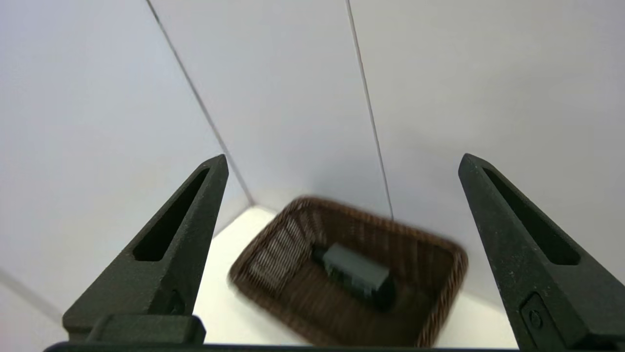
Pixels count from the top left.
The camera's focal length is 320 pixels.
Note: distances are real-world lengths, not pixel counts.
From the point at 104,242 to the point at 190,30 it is 15.4 in.
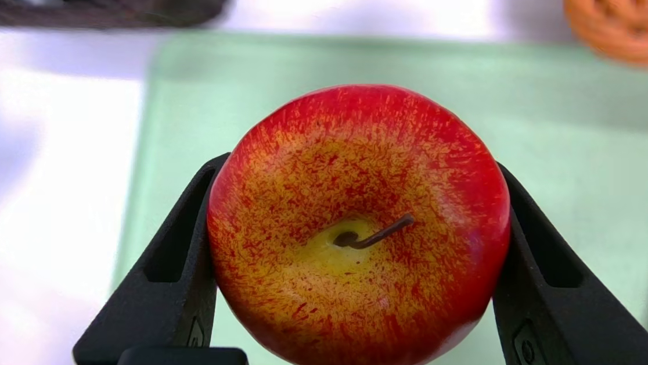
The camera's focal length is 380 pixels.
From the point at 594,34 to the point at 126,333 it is 7.1 in.
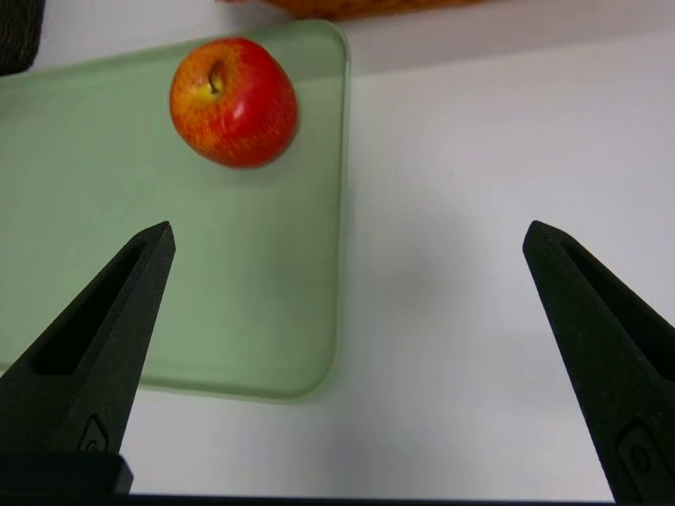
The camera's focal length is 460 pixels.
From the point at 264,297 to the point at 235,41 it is 6.4 in.
